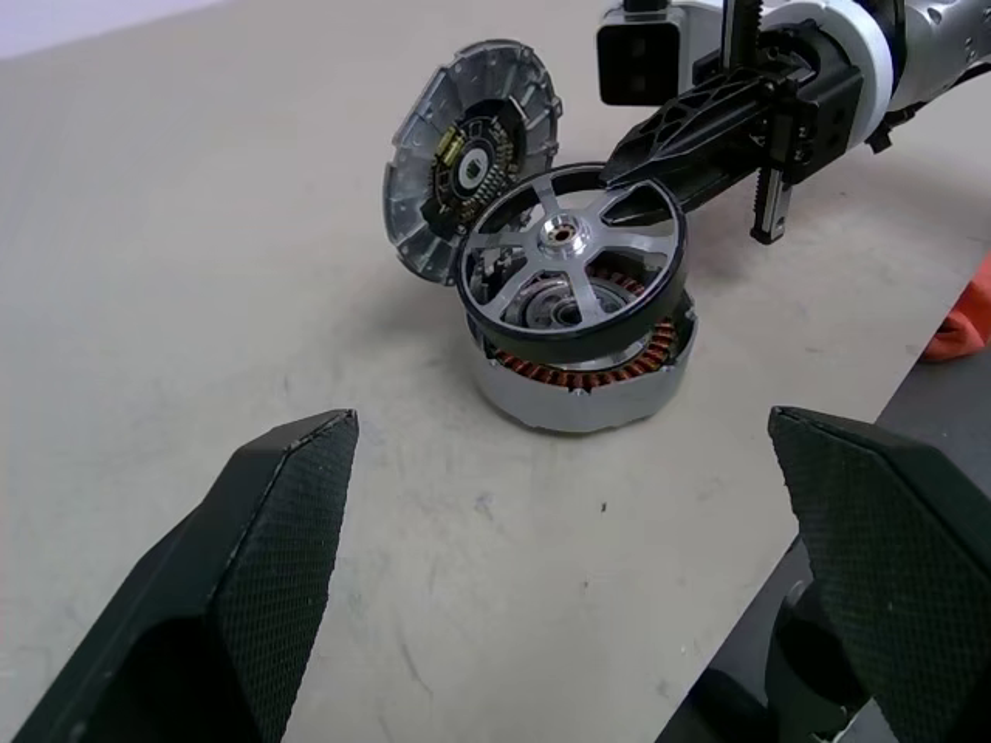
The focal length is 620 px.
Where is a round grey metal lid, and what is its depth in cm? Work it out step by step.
Pixel: (480, 132)
Edge pixels: (390, 241), (541, 62)
Apparent span = √((541 − 390)² + (241 − 62)²) = 234 px
Real span ≈ 8.0 cm
Distance = focal length × real span / apparent span = 620 × 8.0 / 234 = 21.2 cm
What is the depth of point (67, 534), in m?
0.217
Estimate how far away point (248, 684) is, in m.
0.063
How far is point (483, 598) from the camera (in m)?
0.194
